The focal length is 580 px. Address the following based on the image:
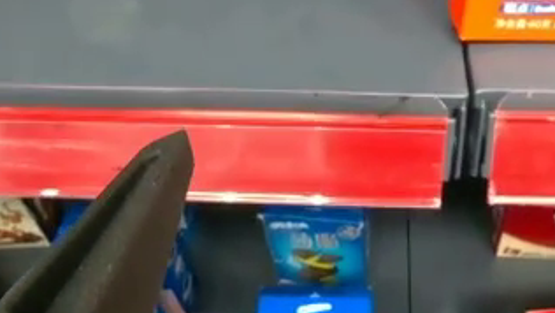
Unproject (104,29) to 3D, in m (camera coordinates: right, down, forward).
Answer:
(-0.078, -0.058, 0.283)

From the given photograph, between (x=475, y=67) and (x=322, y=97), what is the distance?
69 millimetres

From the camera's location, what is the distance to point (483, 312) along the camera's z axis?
0.58m

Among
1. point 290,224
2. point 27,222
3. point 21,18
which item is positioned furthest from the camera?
point 27,222

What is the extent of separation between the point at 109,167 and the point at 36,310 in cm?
17.9

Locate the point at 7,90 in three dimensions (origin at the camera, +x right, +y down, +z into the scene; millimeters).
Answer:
(-110, -27, 260)

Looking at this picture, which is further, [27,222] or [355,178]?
[27,222]

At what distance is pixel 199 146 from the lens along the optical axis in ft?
0.82

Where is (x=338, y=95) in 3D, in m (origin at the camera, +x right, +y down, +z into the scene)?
(0.026, -0.025, 0.239)

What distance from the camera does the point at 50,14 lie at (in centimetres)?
29.4

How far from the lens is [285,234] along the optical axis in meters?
0.55

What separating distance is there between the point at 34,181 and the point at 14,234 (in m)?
0.45

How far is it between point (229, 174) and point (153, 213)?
14.7 centimetres

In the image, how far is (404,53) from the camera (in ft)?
0.83

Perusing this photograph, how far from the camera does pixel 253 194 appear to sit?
0.842 feet

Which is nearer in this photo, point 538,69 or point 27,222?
point 538,69

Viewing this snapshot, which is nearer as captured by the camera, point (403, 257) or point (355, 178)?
point (355, 178)

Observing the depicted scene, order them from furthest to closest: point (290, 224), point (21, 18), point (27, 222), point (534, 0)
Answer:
point (27, 222) → point (290, 224) → point (21, 18) → point (534, 0)

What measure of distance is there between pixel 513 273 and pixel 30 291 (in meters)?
0.60

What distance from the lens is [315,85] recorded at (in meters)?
0.24

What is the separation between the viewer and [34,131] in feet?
0.84

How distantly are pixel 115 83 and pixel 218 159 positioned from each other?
2.09 inches

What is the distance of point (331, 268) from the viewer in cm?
57.7
